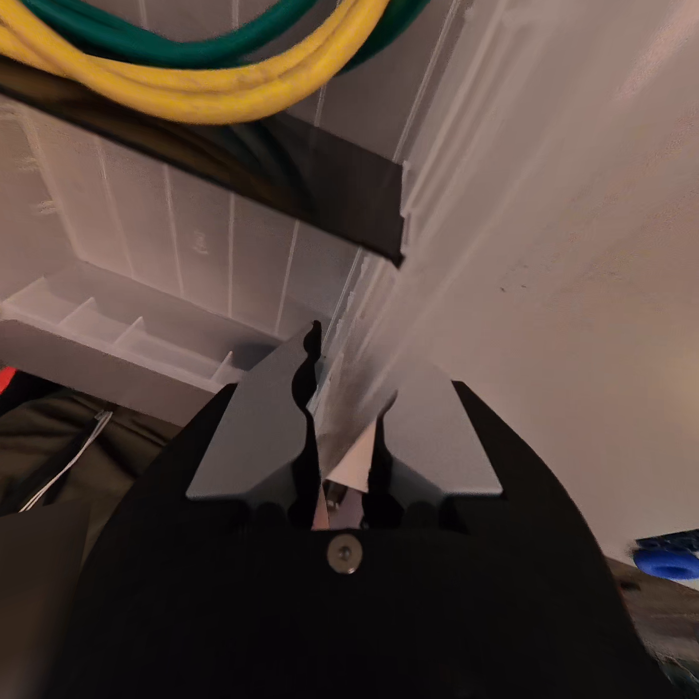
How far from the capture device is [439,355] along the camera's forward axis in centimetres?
19.1

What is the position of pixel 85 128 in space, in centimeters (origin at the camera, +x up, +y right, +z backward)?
(4.8, -5.8, -6.4)

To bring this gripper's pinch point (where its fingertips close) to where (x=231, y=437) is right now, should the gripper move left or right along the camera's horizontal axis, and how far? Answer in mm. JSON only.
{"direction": "left", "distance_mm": 29}

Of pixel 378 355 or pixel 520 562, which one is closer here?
pixel 520 562

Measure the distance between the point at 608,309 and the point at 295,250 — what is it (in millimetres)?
163

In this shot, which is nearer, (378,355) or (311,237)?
(378,355)

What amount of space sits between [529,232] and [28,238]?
0.303m

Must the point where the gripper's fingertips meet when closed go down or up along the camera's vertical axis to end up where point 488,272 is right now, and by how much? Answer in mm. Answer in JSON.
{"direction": "up", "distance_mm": 27}

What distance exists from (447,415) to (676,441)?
0.753 feet

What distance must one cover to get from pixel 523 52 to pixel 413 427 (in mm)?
109

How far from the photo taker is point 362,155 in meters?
0.113

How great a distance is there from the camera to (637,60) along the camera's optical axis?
0.089 metres

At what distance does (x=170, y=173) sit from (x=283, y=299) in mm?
84

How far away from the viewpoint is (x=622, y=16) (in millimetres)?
83

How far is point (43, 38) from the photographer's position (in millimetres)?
62

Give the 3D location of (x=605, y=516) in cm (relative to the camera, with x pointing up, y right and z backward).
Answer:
(-16.4, 25.3, -28.9)

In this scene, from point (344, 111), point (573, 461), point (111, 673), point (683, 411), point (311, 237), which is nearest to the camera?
point (111, 673)

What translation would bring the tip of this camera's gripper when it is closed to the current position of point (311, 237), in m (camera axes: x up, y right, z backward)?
(0.047, -0.018, -0.001)

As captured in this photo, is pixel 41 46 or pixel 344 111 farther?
pixel 344 111

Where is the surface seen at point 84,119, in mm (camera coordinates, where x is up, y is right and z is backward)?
(50, -58, -64)

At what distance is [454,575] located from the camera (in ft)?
0.156

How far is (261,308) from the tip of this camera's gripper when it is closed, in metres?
0.074

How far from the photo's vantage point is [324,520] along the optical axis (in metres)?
0.268

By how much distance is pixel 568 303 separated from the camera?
0.485ft

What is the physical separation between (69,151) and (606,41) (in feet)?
0.755

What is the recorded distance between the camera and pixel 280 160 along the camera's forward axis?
8.6cm

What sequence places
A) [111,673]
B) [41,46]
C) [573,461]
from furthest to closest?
1. [573,461]
2. [41,46]
3. [111,673]
